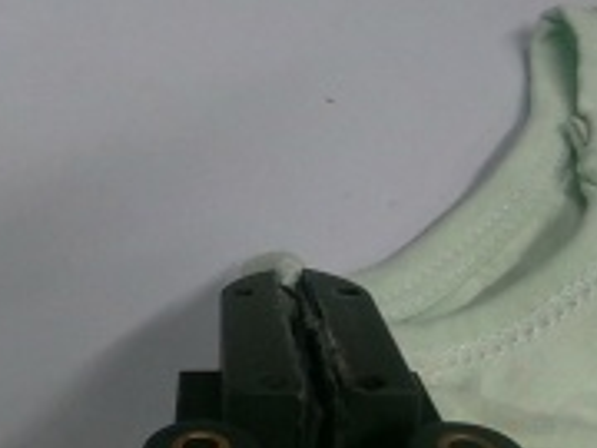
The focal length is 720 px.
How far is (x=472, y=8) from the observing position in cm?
18.2

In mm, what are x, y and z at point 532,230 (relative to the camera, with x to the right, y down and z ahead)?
(43, 2, 139)

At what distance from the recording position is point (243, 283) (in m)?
0.095

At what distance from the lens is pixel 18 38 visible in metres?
0.141

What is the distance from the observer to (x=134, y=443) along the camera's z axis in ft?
0.330

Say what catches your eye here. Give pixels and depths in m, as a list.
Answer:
- neckline [499,303]: 0.126 m

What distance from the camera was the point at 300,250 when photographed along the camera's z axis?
12.8cm

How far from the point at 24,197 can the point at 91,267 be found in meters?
0.018

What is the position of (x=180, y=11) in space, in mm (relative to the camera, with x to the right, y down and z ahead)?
(-26, -45, 157)

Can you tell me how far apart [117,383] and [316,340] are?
0.119 feet

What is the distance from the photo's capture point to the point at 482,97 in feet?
0.539

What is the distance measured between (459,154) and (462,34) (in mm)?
38

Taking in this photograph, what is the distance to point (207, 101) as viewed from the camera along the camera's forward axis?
0.471 ft

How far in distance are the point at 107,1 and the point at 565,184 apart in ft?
0.329

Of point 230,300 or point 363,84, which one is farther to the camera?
point 363,84

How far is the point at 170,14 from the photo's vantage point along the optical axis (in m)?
0.156

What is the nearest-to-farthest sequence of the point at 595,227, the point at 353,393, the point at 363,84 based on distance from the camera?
the point at 353,393 → the point at 595,227 → the point at 363,84

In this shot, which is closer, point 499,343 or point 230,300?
point 230,300
